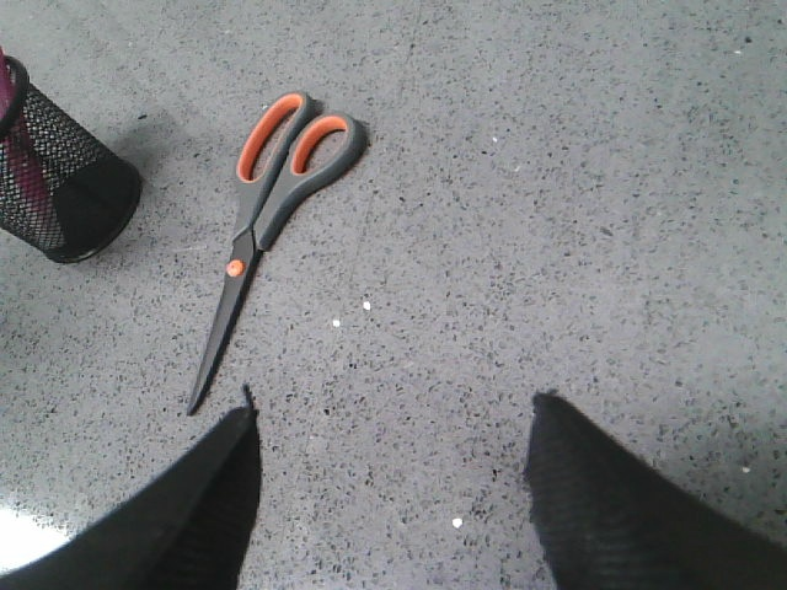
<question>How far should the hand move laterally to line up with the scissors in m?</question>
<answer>left: 0.068 metres</answer>
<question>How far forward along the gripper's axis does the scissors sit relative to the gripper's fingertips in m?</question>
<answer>roughly 0.239 metres</answer>
